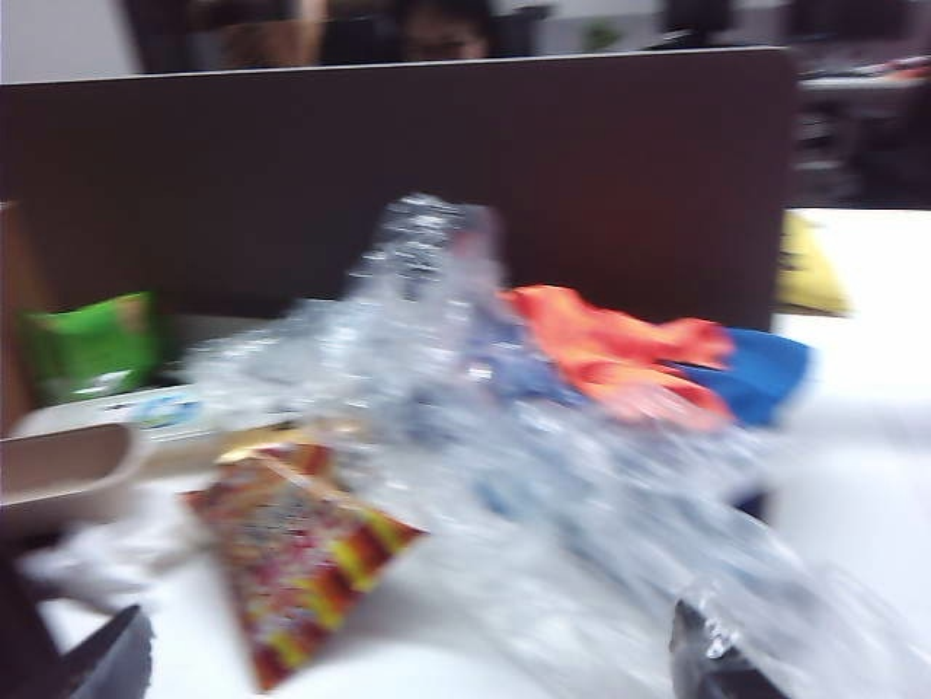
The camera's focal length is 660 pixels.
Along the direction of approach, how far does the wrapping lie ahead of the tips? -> 32.5 centimeters.
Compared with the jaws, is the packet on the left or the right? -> Left.
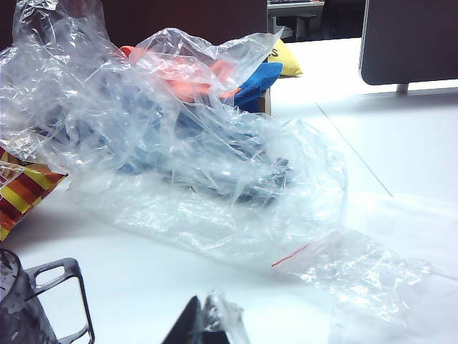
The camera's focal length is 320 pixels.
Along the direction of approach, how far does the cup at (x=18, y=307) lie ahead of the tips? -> 4.8 centimeters.
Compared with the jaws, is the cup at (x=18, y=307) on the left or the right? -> Left.
